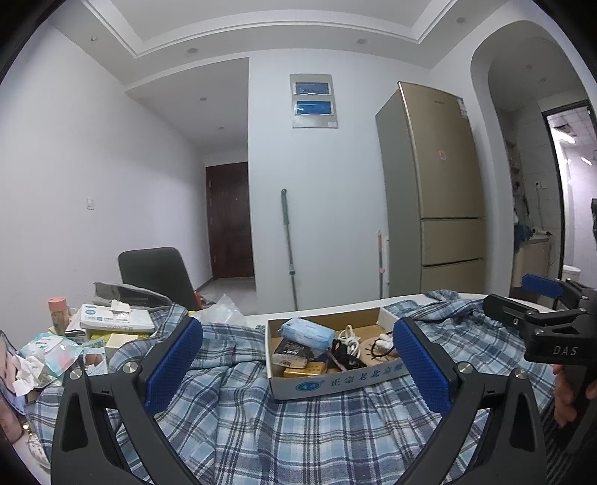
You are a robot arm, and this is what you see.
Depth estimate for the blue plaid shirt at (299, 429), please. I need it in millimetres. 202
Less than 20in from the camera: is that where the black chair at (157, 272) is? no
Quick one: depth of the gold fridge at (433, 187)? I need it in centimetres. 103.8
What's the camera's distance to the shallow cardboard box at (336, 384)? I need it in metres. 0.257
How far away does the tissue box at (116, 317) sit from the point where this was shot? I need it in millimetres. 346
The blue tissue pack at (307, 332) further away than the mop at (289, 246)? no
